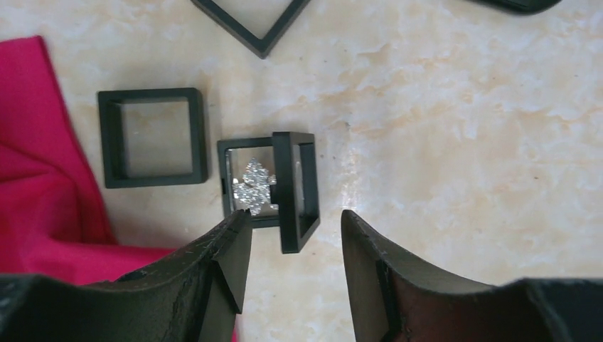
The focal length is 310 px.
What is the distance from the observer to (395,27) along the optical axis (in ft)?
0.80

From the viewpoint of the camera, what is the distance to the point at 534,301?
1.25 inches

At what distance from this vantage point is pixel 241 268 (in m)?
0.11

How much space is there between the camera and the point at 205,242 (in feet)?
0.33

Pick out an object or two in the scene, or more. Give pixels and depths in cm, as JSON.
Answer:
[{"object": "square frame box", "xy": [153, 137], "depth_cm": 23.5}, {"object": "small open black box", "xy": [296, 192], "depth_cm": 17.3}]

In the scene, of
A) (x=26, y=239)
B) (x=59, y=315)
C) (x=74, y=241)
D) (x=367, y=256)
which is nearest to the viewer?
(x=59, y=315)

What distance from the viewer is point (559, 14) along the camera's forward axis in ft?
0.84

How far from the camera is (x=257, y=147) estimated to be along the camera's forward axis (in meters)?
0.24

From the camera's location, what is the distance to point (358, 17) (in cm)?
24.2

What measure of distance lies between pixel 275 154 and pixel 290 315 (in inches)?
6.10

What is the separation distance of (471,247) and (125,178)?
0.29 m

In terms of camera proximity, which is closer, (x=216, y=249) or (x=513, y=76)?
(x=216, y=249)

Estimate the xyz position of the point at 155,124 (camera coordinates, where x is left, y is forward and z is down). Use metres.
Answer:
(0.112, 0.234, -0.037)

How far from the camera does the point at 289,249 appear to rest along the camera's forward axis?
0.570ft

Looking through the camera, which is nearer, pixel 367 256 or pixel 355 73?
pixel 367 256

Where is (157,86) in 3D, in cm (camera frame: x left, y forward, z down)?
(11.0, 23.3, -6.6)

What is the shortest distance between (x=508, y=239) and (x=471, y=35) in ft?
0.58

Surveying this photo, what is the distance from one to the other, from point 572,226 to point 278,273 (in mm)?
265
